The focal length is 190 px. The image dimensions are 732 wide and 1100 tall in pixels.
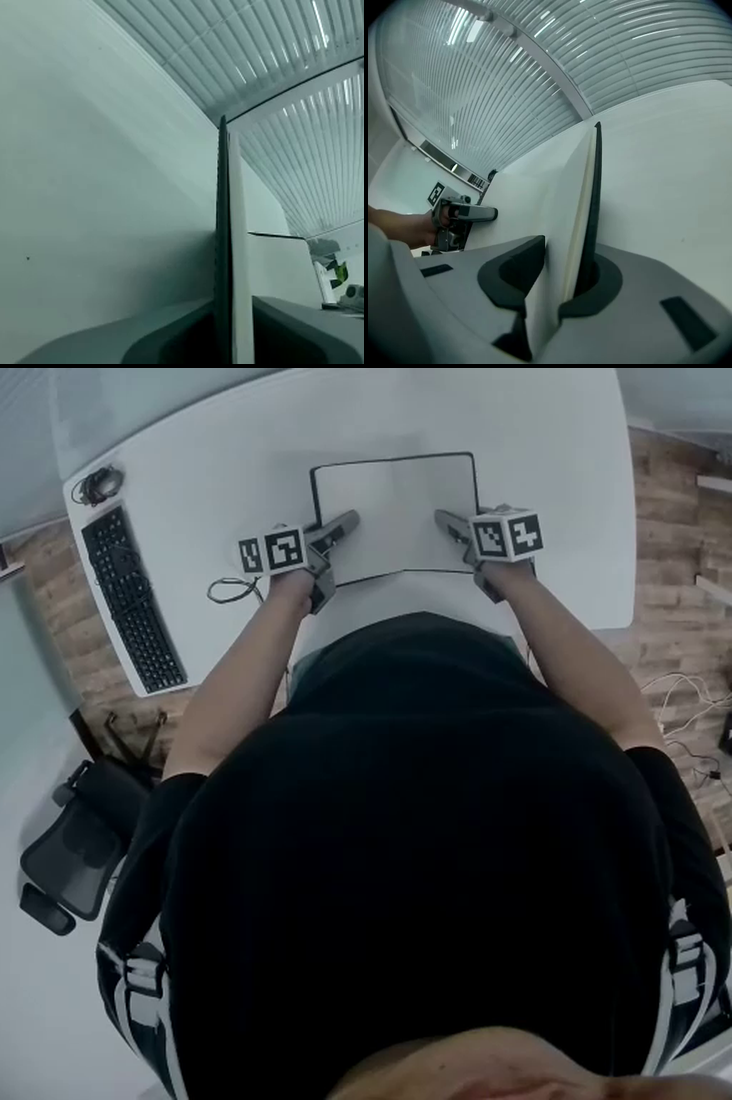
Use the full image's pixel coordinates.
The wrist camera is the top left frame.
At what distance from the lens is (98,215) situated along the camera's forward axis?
129mm

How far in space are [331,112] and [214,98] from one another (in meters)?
0.28

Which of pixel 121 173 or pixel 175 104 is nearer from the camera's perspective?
pixel 121 173

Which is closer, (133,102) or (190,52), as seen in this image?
(133,102)

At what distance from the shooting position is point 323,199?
654mm

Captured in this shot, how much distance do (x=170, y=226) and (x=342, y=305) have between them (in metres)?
0.27

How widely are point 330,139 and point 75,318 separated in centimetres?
59.3

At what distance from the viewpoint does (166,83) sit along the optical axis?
27.2cm

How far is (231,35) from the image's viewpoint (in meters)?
0.27

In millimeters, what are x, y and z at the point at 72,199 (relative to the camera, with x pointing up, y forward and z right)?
(-10, 120, -71)

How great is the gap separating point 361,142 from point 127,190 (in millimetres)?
627

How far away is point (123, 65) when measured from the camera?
221 millimetres

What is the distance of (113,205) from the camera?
5.55 inches

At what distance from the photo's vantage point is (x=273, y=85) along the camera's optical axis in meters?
0.32

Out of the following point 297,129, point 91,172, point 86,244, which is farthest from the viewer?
point 297,129

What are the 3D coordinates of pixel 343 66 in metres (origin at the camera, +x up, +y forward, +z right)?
(0.228, 0.237, 0.272)

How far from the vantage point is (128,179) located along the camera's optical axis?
16.3 cm
